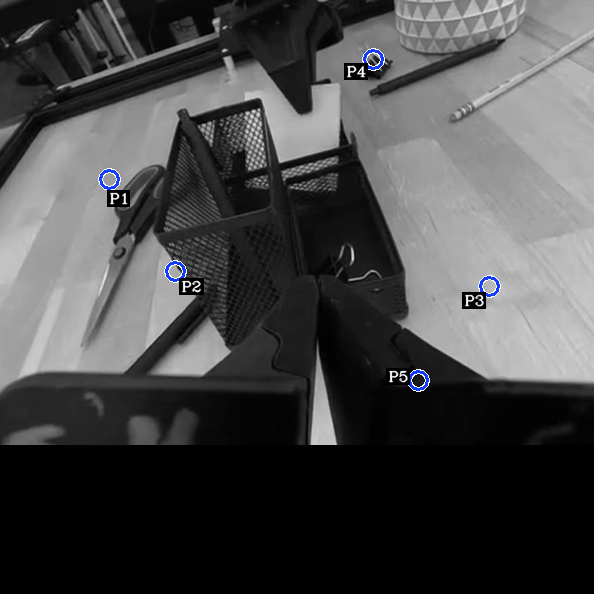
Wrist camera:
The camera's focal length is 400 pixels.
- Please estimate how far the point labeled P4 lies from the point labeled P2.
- 29.8 centimeters.
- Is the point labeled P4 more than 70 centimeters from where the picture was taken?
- No.
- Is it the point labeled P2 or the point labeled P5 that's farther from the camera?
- The point labeled P2.
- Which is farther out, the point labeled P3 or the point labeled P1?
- The point labeled P1.
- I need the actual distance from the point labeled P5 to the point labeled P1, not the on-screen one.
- 42.2 centimeters.
